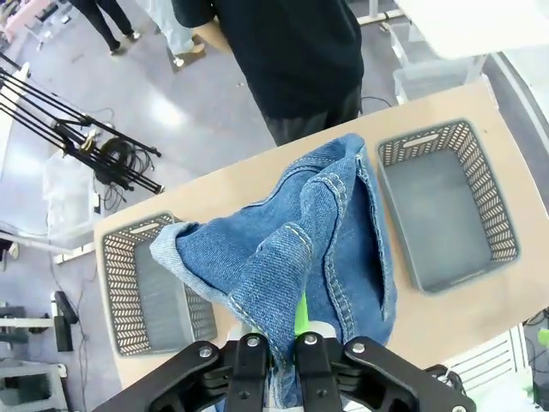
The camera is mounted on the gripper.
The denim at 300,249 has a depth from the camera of 117 mm.
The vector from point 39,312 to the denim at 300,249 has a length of 2778 mm.
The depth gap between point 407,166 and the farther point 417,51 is 998 mm.
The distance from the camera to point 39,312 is 1931 mm.
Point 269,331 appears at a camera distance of 106 mm.
